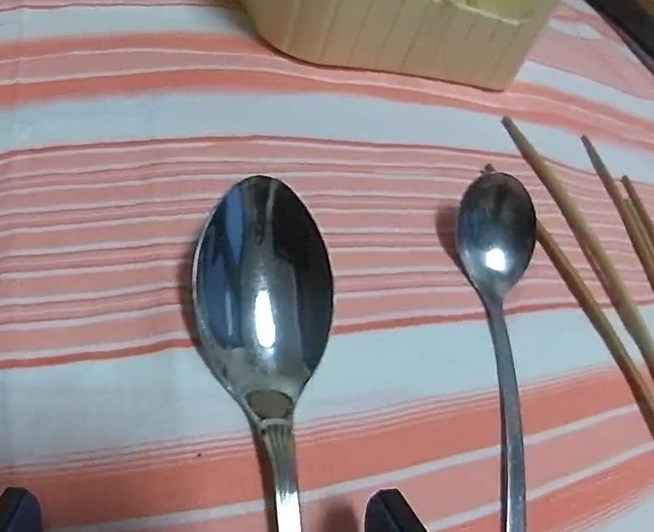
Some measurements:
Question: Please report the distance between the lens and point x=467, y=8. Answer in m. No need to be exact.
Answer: 0.23 metres

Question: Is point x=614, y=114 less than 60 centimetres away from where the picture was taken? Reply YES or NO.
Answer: YES

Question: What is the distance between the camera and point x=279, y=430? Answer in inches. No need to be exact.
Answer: 5 inches

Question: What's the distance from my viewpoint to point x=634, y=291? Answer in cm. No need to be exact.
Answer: 23 centimetres

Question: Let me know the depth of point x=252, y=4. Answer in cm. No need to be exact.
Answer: 24 centimetres

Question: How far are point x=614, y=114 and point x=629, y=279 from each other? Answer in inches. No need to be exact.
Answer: 7 inches

